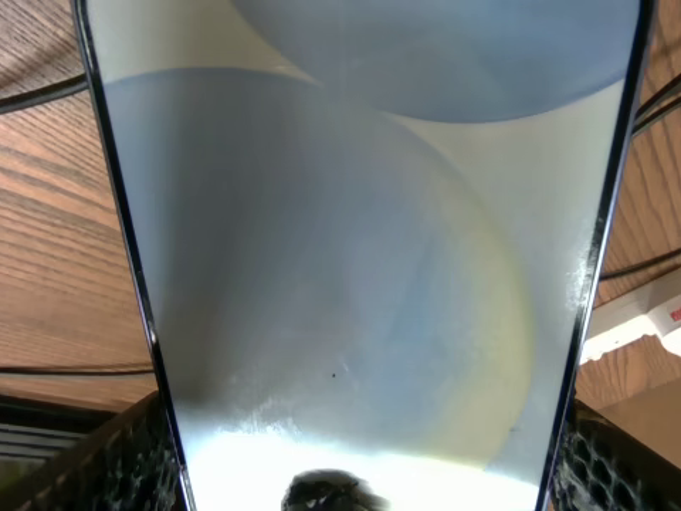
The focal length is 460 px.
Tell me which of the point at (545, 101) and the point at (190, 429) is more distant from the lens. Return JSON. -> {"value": "point at (190, 429)"}
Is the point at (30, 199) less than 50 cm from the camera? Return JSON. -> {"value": true}
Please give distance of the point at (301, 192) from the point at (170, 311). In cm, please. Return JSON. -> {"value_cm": 3.0}
